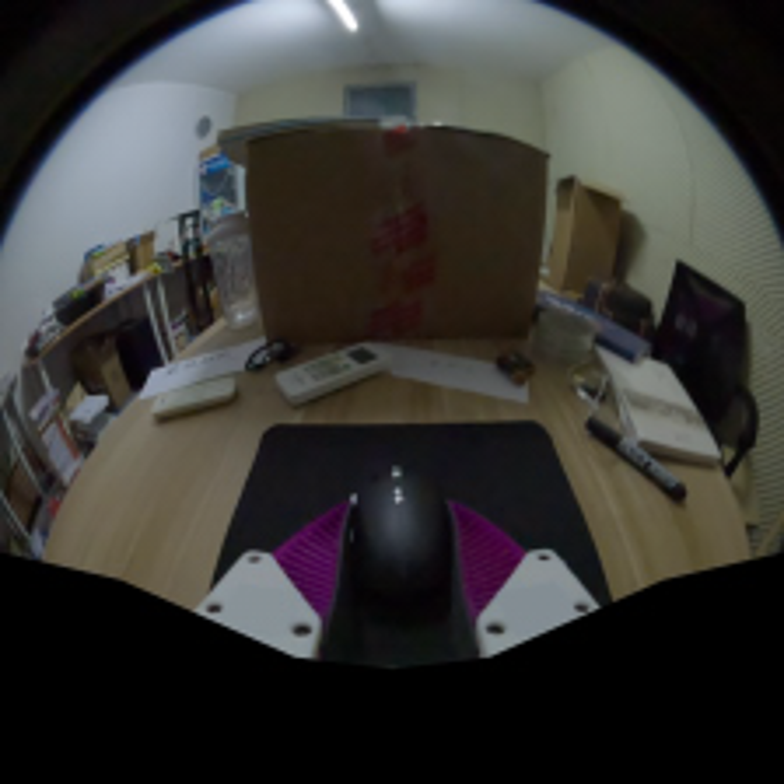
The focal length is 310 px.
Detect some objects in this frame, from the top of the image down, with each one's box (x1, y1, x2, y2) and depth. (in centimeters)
cardboard box: [238, 122, 546, 343], 34.8 cm
cardboard box: [542, 178, 623, 294], 146.4 cm
clear plastic cup: [206, 214, 259, 329], 42.6 cm
clear plastic cup: [536, 312, 595, 364], 37.5 cm
white paper sheet: [140, 340, 266, 399], 40.1 cm
white remote control: [276, 343, 388, 406], 32.9 cm
white paper sheet: [371, 343, 528, 402], 39.0 cm
white remote control: [150, 378, 238, 420], 31.4 cm
black mouse pad: [214, 424, 612, 606], 22.4 cm

